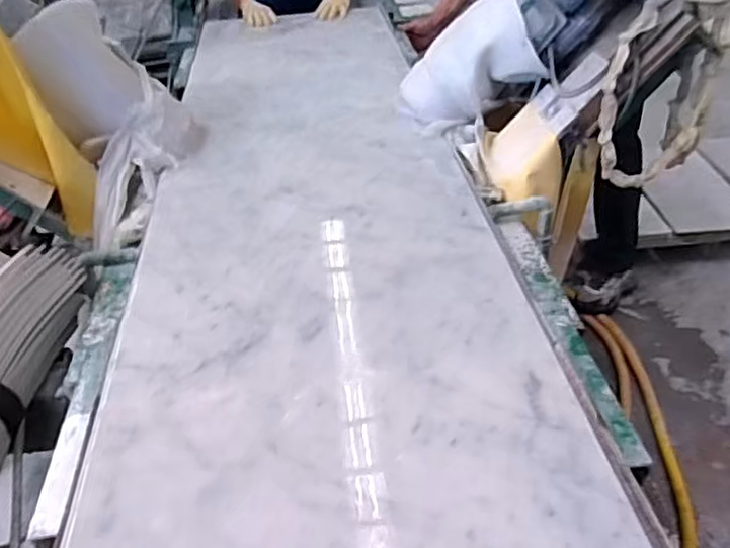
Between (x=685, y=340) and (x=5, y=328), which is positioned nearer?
(x=5, y=328)

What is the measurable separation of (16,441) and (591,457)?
817mm

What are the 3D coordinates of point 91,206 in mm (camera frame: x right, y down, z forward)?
(-530, -129, 1252)

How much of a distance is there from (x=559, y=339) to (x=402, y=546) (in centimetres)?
36.8

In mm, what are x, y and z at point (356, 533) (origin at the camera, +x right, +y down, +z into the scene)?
(-8, 265, 632)

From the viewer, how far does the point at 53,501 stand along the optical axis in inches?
26.70

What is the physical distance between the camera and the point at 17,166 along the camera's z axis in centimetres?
123.9

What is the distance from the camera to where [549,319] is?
2.891ft

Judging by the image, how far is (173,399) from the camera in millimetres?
790

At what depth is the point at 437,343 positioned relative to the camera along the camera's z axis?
33.58 inches

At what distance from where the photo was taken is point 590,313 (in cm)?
195.7

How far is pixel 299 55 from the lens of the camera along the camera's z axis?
5.737 ft

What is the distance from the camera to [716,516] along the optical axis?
1.413 metres

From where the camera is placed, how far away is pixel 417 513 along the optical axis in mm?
651

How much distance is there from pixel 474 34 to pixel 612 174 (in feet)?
1.224

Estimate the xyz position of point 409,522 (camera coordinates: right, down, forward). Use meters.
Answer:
(0.046, 0.256, 0.642)

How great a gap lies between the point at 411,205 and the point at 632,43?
0.459m

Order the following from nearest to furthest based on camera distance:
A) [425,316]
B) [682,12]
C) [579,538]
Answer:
[579,538]
[425,316]
[682,12]

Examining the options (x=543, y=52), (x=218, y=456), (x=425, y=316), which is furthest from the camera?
(x=543, y=52)

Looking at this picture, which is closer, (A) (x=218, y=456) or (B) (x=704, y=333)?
(A) (x=218, y=456)

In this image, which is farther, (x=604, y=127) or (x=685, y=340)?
(x=685, y=340)

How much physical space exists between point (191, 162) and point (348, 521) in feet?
2.767

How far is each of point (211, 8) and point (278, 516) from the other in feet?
6.139
